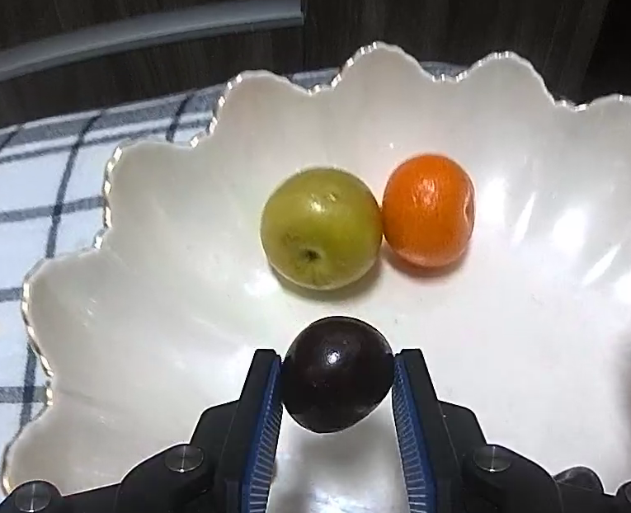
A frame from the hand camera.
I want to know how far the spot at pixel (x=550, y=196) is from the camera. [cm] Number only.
21.9

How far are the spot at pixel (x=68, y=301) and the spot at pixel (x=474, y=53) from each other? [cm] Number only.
61.5

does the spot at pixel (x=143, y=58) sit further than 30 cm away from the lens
Yes

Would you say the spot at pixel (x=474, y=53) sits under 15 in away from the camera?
No

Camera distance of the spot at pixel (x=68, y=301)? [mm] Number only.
151

